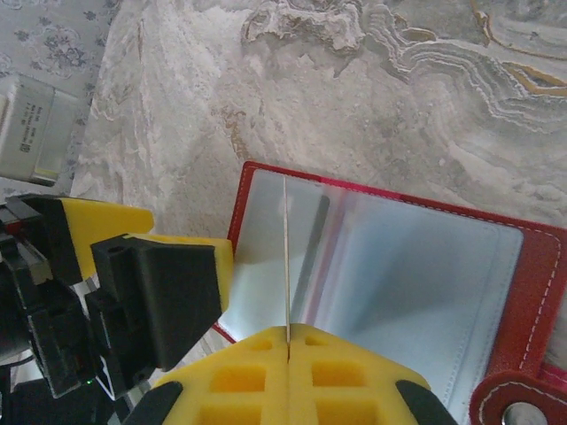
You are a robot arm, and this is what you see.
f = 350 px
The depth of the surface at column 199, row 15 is 11 in.
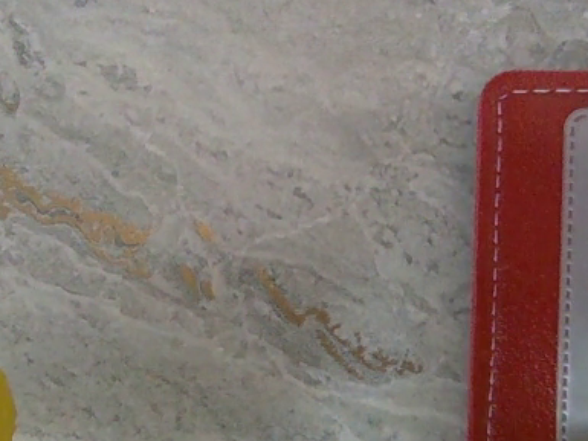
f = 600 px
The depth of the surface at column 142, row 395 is 5 in.
